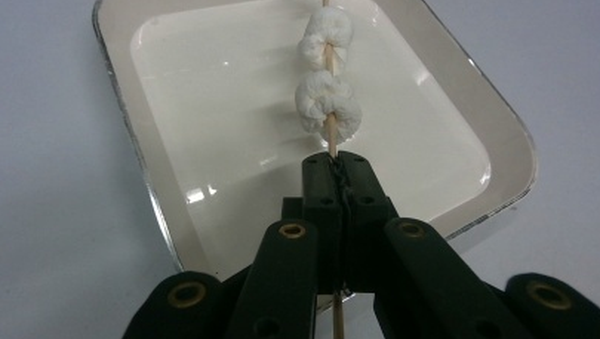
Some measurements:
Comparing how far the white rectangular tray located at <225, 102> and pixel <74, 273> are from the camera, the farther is the white rectangular tray located at <225, 102>.
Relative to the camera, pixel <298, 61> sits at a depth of 154 mm.
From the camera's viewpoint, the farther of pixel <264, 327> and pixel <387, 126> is pixel <387, 126>.
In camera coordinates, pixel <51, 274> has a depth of 99 mm.
